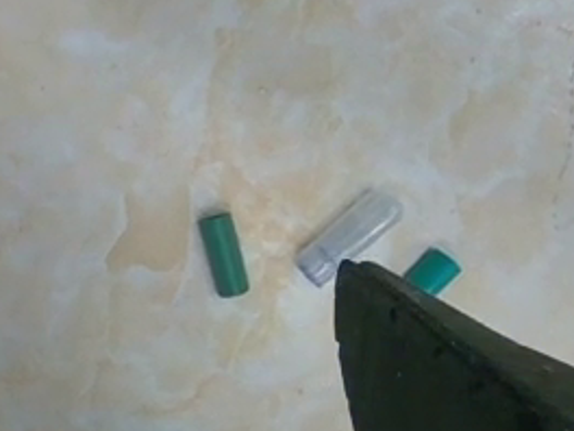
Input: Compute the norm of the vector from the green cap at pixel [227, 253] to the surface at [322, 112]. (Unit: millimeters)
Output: around 65 mm
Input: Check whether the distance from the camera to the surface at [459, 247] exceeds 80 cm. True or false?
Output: false
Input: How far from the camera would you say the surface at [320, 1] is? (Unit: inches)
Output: around 14.3 in
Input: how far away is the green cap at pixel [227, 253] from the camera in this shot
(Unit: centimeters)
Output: around 35.6 cm
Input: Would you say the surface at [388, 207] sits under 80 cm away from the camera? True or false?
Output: true
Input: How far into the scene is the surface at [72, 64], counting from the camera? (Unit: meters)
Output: around 0.351 m
